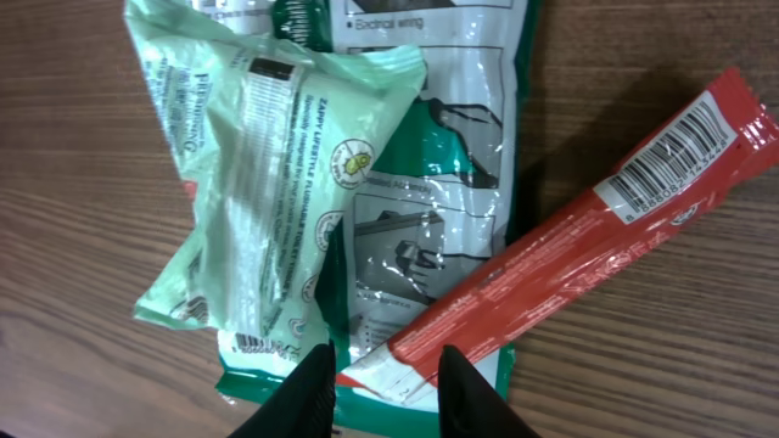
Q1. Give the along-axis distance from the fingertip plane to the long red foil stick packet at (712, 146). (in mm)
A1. 22

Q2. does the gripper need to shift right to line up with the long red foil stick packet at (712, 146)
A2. yes

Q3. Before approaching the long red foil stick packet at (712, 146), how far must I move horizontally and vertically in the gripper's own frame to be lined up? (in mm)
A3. right 79, up 48

